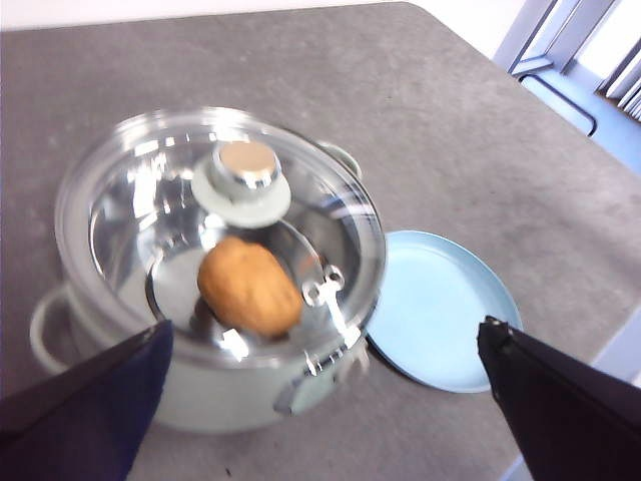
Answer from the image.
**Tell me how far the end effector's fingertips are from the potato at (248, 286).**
9.1 inches

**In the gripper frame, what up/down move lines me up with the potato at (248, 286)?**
3.4 inches down

